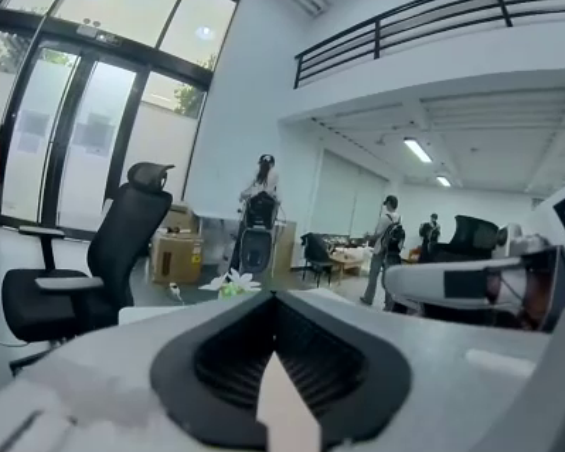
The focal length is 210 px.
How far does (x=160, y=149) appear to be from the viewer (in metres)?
2.411

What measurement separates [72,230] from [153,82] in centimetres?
215.2

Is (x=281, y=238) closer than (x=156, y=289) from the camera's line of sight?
No

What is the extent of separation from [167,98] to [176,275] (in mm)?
2242

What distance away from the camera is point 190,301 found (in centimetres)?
180.4

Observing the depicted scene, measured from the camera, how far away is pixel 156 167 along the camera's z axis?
0.967m

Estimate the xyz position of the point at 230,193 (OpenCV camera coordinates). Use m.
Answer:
(-0.735, -0.445, 2.912)

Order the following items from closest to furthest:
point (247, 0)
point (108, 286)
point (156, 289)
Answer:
point (108, 286)
point (156, 289)
point (247, 0)

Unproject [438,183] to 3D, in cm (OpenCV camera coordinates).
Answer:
(379.4, -88.8, 451.2)

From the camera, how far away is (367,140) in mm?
3906

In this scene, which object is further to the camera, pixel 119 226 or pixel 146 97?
pixel 146 97

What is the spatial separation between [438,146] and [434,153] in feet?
1.180

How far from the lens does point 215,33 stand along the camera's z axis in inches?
90.62

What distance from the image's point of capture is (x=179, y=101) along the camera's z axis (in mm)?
2367

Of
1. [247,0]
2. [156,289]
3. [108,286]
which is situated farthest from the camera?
[247,0]

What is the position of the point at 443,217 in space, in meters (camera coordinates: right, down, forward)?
(3.800, -0.064, 4.442)

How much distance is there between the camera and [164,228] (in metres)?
2.128

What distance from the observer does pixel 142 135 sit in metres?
2.227

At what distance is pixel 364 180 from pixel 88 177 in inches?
203.35

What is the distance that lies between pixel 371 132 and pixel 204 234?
3237 millimetres

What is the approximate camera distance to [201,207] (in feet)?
9.006

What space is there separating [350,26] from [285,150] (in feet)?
7.154
